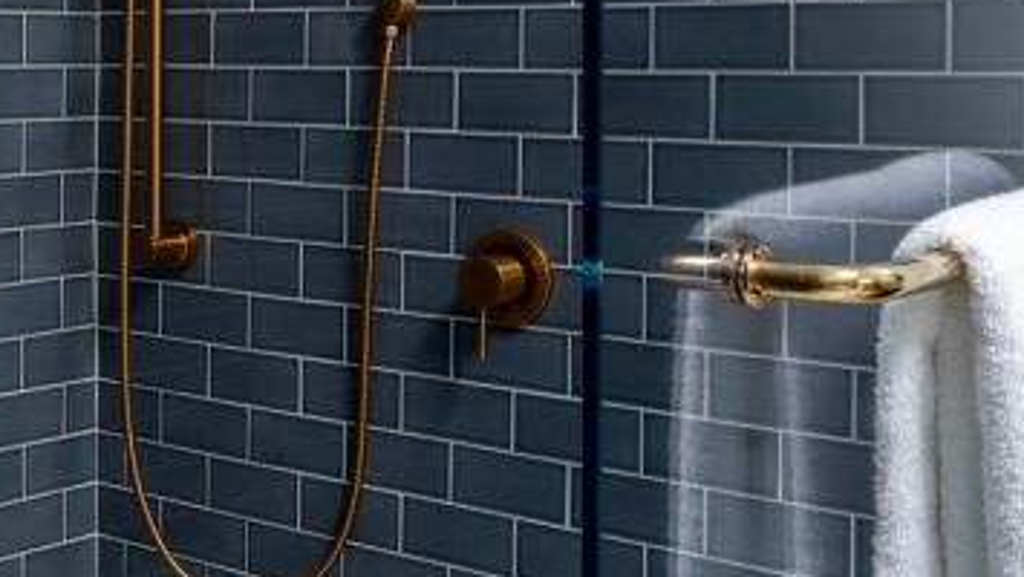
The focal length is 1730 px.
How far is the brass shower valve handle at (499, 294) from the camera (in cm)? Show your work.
Edge pixels: (484, 234), (483, 357)
True size: about 15.0 cm
Size in pixels = sqrt((484 - 483)^2 + (357 - 234)^2) = 123 px
Distance from the camera = focal length * true size / size in pixels = 1730 * 15.0 / 123 = 211.0 cm
